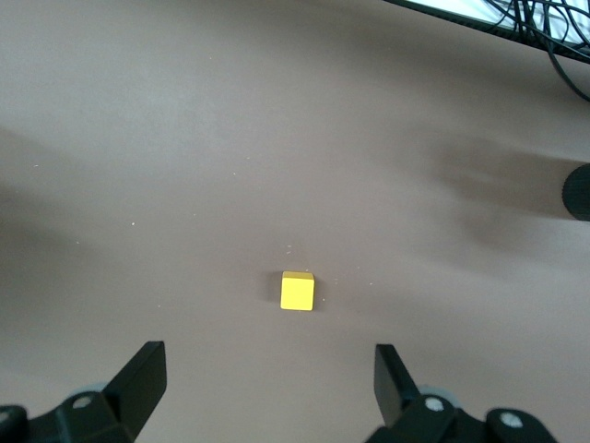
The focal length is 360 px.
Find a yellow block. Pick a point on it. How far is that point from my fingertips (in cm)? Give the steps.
Where the fingertips would meet: at (273, 352), depth ≈ 16.4 cm
Yellow block: at (298, 283), depth ≈ 55.5 cm
Forward = object depth − fingertip depth = 55.5 − 16.4 = 39.1 cm
Right of the fingertips ≈ 1.2 cm
Down from the fingertips ≈ 3.5 cm
Distance = √(forward² + right² + down²) = √(39.1² + 1.2² + 3.5²) = 39.3 cm
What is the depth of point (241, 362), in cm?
61.7
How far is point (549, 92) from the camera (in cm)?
56.9
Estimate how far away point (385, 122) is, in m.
0.58
